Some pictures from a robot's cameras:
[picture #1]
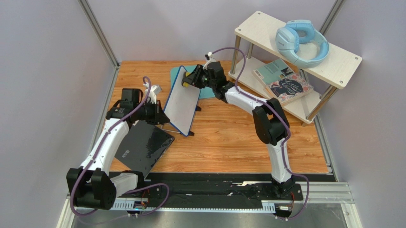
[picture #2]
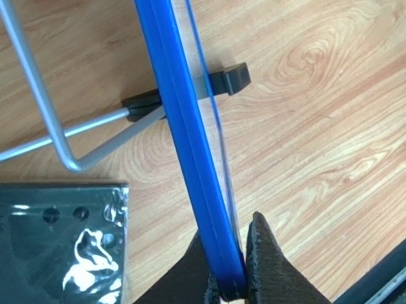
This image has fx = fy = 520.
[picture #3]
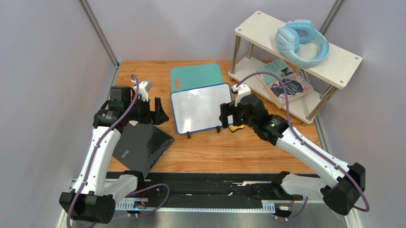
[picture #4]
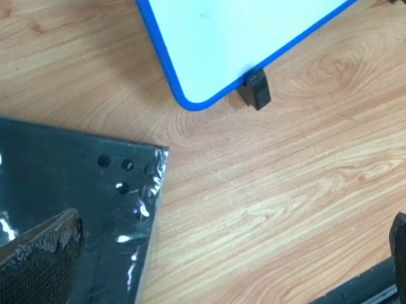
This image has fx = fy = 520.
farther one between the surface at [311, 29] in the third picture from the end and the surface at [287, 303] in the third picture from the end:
the surface at [311, 29] in the third picture from the end
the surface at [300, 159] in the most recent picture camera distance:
394mm
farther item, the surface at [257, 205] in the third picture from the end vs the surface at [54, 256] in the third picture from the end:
the surface at [257, 205] in the third picture from the end
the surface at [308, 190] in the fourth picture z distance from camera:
398mm
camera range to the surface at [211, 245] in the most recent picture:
376mm
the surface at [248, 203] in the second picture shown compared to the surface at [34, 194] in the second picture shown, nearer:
the surface at [34, 194] in the second picture shown
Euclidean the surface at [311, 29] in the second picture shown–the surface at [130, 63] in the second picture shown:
128mm
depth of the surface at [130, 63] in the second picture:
296mm
